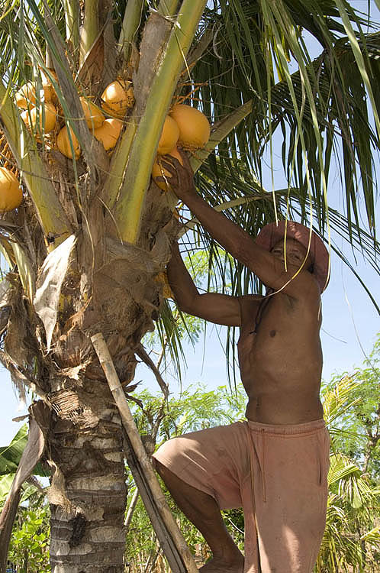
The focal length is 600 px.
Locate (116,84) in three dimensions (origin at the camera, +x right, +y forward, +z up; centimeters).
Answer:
(-29, 235, 79)

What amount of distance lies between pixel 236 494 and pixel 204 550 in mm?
4983

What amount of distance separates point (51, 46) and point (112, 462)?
4.76 feet

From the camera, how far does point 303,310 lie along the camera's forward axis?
8.98 feet

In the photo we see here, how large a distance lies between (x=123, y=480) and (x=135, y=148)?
49.6 inches

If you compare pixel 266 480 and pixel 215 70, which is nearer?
pixel 266 480

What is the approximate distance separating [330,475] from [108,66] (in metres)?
5.06

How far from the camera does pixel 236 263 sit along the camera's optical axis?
3781 millimetres

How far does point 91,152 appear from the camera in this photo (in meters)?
2.12

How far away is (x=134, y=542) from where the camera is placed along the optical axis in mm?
7598

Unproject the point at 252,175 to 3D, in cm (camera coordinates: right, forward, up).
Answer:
(41, 394, 73)

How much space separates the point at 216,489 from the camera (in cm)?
260

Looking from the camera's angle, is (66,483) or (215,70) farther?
(215,70)

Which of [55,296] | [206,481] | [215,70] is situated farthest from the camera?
[215,70]

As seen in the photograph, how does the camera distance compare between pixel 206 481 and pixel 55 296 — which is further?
pixel 206 481

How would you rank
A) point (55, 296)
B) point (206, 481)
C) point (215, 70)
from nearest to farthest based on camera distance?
point (55, 296), point (206, 481), point (215, 70)

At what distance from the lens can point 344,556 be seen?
243 inches

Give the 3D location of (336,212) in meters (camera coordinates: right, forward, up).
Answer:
(0.84, 3.44, 0.42)

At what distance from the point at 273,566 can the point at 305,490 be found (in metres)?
0.32

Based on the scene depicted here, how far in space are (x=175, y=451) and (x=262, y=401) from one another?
0.44 meters

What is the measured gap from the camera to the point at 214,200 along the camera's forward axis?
3.89 meters

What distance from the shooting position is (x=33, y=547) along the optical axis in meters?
5.61

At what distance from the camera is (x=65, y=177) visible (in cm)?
235
